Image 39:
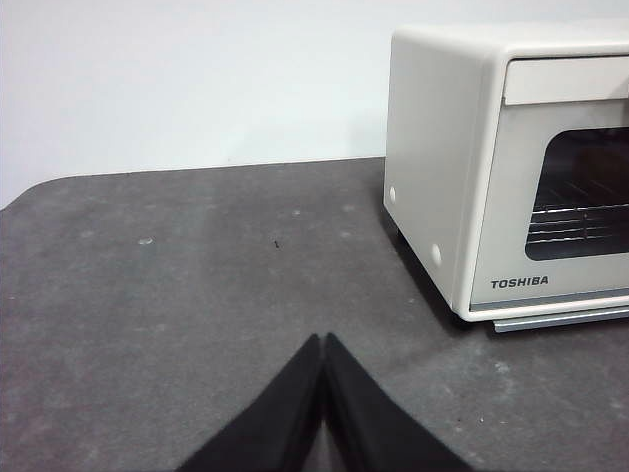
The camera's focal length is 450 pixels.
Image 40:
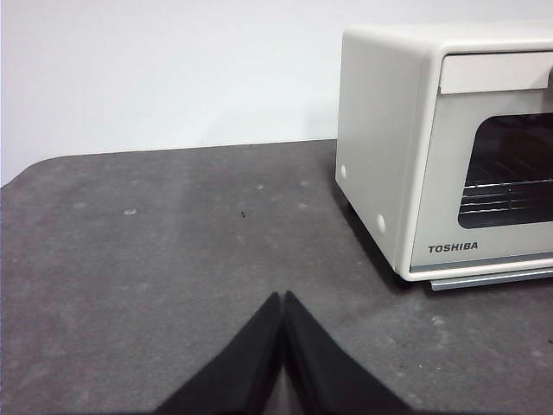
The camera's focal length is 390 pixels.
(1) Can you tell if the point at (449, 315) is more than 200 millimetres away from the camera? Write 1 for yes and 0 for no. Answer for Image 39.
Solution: 1
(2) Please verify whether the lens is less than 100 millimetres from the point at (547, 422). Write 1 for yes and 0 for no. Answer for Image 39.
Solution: 0
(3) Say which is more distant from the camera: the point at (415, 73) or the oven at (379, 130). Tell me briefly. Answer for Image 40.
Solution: The oven at (379, 130), by depth.
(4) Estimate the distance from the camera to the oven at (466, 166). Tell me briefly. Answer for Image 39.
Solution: Estimated at 282 millimetres.
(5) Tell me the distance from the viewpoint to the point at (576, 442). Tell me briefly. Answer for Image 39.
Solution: Looks like 257 millimetres.
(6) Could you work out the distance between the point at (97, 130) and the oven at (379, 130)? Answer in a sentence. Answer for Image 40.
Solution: The distance is about 554 millimetres.
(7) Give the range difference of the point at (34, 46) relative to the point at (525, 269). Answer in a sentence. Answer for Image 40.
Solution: The point at (34, 46) is 293 millimetres farther back.
